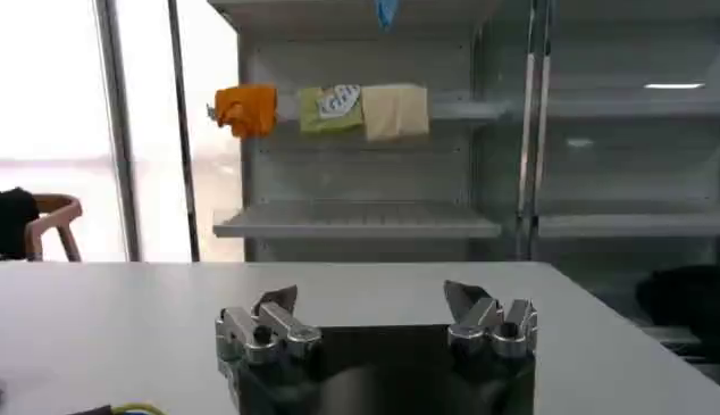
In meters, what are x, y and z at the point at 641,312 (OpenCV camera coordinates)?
(1.030, 0.382, 1.344)

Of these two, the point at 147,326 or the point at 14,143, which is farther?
the point at 14,143

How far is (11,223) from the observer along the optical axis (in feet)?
5.372

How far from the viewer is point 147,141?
1.809 metres

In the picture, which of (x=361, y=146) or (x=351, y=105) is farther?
(x=361, y=146)

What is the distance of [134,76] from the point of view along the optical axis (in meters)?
1.768

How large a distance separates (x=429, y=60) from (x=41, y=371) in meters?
1.451

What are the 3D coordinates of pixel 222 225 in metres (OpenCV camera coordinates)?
(-0.444, 0.059, 1.214)

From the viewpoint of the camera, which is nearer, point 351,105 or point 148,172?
point 351,105

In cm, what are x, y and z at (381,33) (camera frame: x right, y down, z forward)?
(8.0, -65.8, 143.2)

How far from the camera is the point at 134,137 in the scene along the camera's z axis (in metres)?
1.812

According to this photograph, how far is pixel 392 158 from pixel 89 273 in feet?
3.635

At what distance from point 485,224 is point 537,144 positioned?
0.305 metres

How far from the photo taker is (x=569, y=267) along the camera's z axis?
4.869 feet

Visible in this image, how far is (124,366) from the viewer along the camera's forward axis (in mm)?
356

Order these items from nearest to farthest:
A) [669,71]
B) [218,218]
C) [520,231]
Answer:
1. [520,231]
2. [218,218]
3. [669,71]

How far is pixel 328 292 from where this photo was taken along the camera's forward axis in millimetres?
521

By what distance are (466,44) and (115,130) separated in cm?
163.8

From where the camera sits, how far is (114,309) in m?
0.479

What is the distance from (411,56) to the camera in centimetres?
147.0

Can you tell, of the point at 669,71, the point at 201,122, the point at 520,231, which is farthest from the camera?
the point at 201,122

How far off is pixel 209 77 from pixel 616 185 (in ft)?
5.877

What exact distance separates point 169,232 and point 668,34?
229.5 cm
